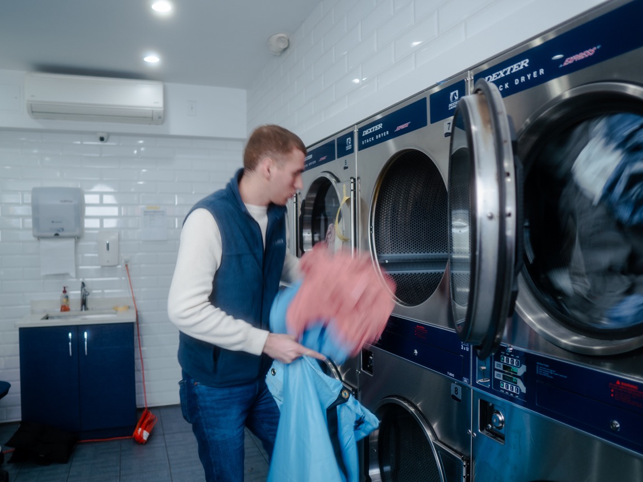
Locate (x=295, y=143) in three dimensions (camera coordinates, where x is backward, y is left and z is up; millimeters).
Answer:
(-1689, 94, 353)

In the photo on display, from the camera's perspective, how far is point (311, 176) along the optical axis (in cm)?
277

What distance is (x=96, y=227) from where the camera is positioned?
4.10 m

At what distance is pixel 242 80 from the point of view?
412 cm

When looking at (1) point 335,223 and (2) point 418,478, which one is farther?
(1) point 335,223

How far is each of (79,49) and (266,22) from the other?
1.43 m

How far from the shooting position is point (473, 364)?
1440mm

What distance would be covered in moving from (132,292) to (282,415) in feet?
10.0

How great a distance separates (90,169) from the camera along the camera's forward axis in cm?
410

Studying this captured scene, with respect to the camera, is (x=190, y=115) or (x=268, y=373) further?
(x=190, y=115)

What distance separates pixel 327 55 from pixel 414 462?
2114 millimetres

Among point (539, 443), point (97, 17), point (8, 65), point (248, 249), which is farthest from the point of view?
point (8, 65)

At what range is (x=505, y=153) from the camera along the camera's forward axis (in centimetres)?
87

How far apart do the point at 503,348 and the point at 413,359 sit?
0.51 m

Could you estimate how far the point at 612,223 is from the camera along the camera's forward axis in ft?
3.65

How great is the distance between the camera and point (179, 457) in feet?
10.7

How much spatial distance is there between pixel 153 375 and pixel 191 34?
2.93 metres

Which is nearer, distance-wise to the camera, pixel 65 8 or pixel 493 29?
pixel 493 29

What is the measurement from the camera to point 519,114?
48.2 inches

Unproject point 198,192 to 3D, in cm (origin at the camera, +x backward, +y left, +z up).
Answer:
(-442, 116, 46)

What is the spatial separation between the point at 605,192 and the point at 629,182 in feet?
0.19

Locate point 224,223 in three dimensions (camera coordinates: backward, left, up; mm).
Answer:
(-1597, 330, 61)

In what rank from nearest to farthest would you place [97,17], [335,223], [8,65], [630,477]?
[630,477]
[335,223]
[97,17]
[8,65]
